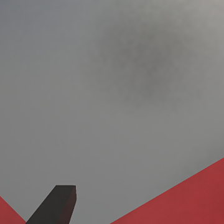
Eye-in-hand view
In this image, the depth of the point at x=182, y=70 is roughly 20 cm.
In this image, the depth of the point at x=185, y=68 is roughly 20 cm.
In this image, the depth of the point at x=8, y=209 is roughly 26 cm.
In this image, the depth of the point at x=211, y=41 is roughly 19 cm.
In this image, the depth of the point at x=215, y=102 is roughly 21 cm.
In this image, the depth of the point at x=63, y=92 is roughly 22 cm.
